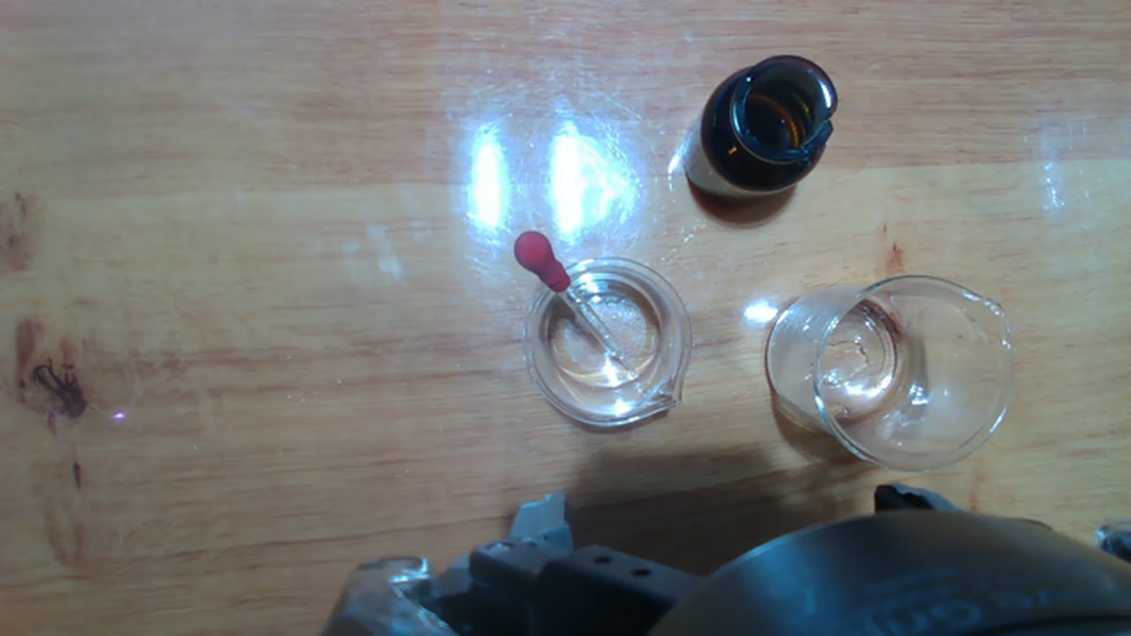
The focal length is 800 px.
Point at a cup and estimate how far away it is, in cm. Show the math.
Location: (889, 352)
Endpoints: (769, 373), (1011, 373)
Size in the image = 1011 − 769 = 242 px
Actual size ≈ 12.3 cm
Distance = focal length × actual size / size in the image = 800 × 12.3 / 242 = 40.7 cm
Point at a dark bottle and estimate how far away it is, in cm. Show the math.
Location: (760, 135)
Endpoints: (709, 101), (817, 158)
Size in the image = √((817 − 709)² + (158 − 101)²) = 122 px
Actual size ≈ 5.2 cm
Distance = focal length × actual size / size in the image = 800 × 5.2 / 122 = 34.1 cm
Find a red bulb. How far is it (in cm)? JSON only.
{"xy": [536, 258], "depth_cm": 30.3}
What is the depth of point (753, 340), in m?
0.423
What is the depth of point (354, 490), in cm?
42.7
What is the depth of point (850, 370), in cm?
42.2
